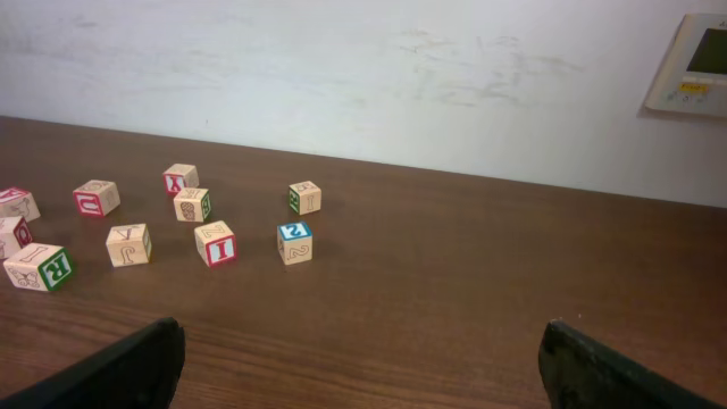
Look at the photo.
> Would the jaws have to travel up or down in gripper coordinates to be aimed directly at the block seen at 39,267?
Go down.
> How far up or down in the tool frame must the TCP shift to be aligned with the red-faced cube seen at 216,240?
It's 11.2 centimeters down in the gripper's frame.
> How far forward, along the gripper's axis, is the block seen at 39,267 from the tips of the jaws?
18.6 centimeters or so.
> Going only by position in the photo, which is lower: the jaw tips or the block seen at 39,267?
The jaw tips are lower in the photo.
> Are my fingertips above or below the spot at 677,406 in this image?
The fingertips appear above the spot at 677,406 in the image.
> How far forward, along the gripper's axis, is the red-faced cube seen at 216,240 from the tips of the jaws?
24.1 centimeters or so.
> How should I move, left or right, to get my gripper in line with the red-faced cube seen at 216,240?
Left, I think.
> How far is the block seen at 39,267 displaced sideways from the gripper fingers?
Looks like 27.5 centimeters left.
